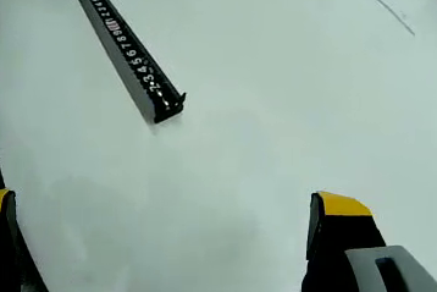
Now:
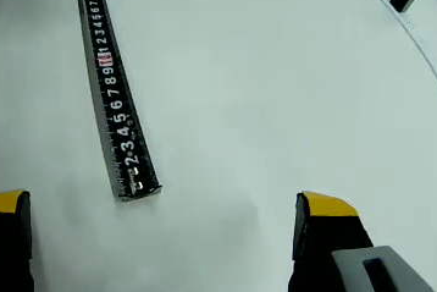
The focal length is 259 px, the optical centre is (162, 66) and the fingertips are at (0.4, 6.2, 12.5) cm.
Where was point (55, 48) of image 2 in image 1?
[63, 42]
